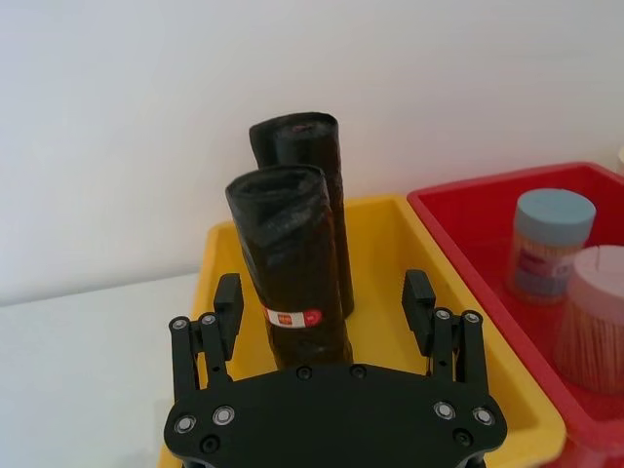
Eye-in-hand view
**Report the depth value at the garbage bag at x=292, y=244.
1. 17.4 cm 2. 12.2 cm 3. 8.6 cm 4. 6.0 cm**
1

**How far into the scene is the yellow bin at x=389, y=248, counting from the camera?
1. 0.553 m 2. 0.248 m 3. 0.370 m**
3

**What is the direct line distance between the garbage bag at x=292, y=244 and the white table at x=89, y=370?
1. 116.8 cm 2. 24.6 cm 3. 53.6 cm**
2

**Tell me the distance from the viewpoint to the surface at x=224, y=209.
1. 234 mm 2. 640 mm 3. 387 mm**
3

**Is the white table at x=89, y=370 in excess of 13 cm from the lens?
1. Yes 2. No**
1

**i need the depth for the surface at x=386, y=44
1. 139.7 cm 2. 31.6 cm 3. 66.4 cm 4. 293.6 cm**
2

